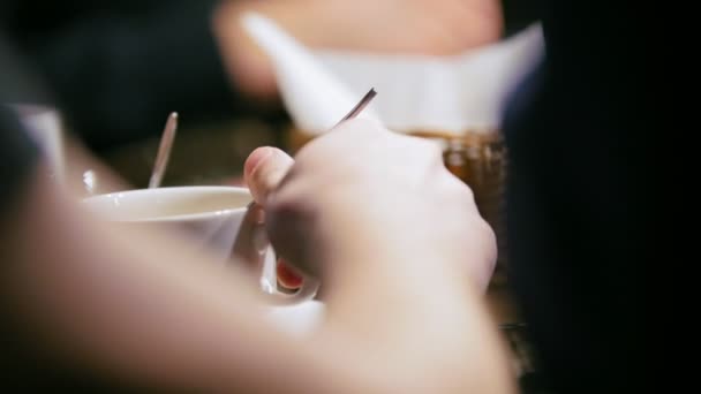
| the white ceramic cup at column 205, row 227 camera depth | 0.548 m |
| closer one (the metal spoon at column 164, row 151, the surface at column 649, row 50) | the surface at column 649, row 50 |
| range to the surface at column 10, row 272 | 0.398 m |
| the surface at column 99, row 294 distance from lens | 0.402 m |
| measured distance the white ceramic cup at column 205, row 227 to the metal spoon at column 164, row 151 | 0.167 m |
| the surface at column 31, row 263 camera depth | 0.399 m |
| real distance the surface at column 31, row 263 to the surface at column 99, row 294 | 0.024 m |
